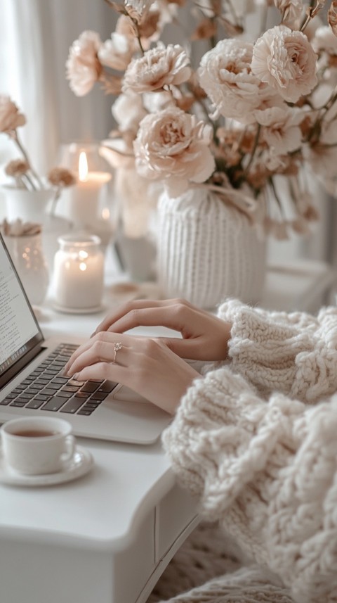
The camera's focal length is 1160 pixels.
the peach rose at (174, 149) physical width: 0.1 m.
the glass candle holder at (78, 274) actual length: 0.1 m.
